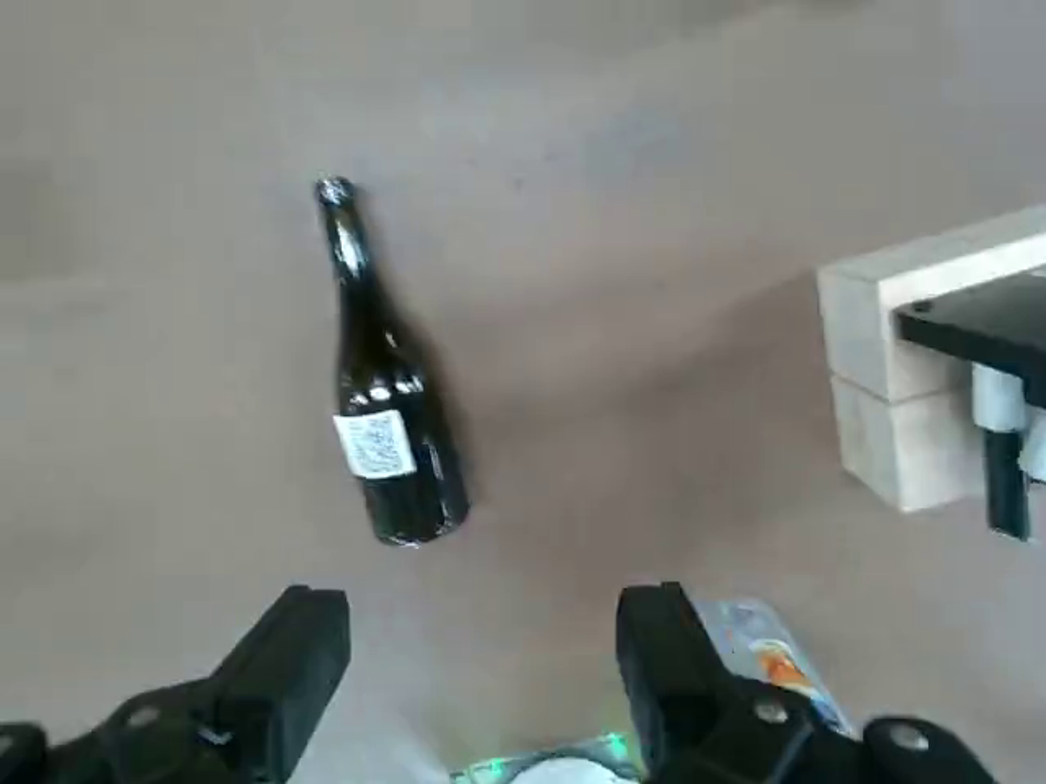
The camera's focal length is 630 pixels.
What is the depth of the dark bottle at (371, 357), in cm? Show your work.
True size ≈ 29.7 cm
Edge pixels: (316, 184), (430, 542)
Size in the image = √((430 − 316)² + (542 − 184)²) = 376 px
Depth = focal length × true size / size in the image = 630 × 29.7 / 376 = 49.8 cm
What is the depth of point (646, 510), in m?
0.61
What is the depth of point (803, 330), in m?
0.57
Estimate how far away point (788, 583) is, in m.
0.65
